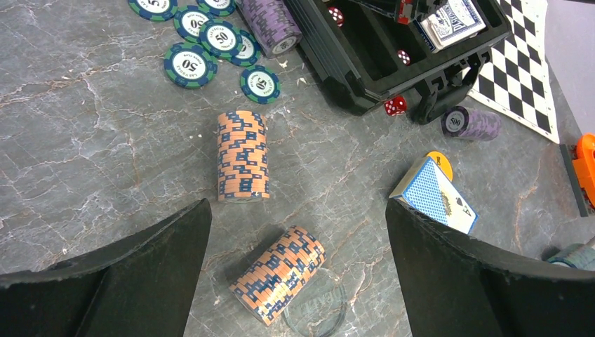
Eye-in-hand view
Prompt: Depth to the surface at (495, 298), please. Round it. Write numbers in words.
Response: Seven centimetres.

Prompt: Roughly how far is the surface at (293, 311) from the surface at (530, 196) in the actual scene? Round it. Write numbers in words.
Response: Forty-one centimetres.

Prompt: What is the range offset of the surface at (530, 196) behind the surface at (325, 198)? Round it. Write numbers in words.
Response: Sixteen centimetres.

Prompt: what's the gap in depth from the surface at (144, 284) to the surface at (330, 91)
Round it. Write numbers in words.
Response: Twenty-two centimetres.

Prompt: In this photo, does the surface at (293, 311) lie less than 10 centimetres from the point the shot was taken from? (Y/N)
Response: N.

